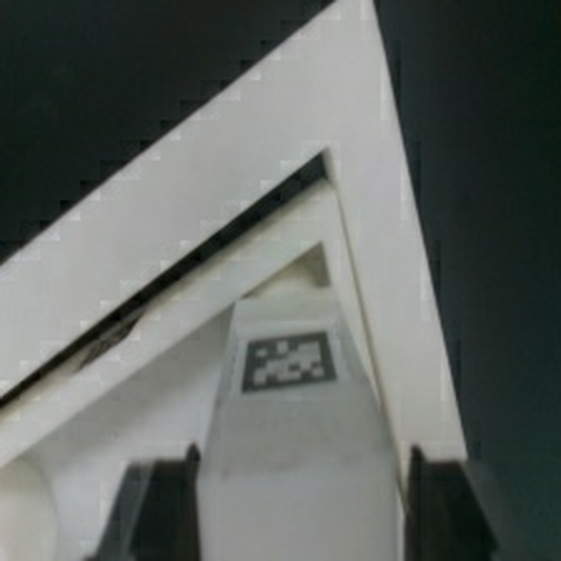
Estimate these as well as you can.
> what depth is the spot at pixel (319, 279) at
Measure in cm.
About 13.2 centimeters.
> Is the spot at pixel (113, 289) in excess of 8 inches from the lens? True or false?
False.
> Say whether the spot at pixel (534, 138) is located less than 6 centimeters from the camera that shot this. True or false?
False.
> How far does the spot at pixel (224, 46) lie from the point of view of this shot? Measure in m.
About 0.139 meters.
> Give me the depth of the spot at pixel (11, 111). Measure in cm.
About 14.0 centimeters.
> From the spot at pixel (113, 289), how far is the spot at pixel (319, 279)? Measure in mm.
About 64 millimeters.
